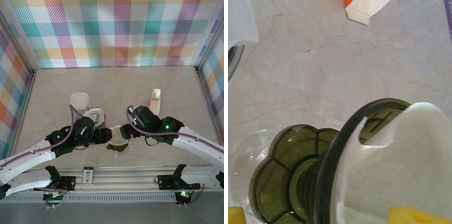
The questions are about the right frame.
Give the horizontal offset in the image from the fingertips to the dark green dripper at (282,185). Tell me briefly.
2.2 cm to the left, approximately.
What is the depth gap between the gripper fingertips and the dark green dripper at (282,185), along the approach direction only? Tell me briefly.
About 6.2 cm, forward only.
